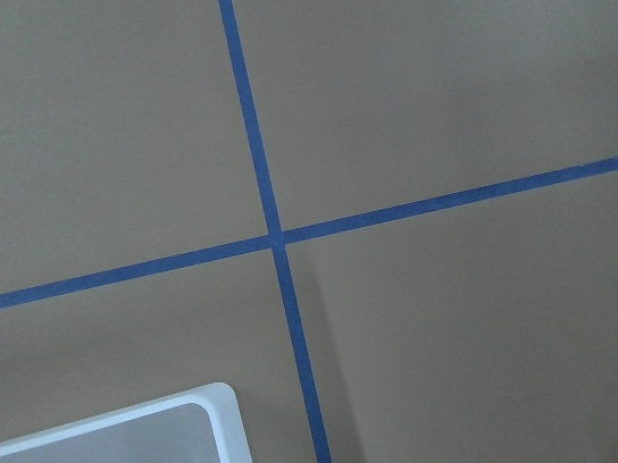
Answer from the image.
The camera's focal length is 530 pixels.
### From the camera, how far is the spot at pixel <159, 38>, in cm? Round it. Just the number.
40

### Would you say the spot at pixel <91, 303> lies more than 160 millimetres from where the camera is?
Yes

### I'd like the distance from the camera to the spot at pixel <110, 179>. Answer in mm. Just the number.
392

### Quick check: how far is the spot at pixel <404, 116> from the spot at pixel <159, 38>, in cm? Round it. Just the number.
19

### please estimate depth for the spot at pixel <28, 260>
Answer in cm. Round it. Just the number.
39

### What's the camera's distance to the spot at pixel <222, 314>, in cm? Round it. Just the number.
38

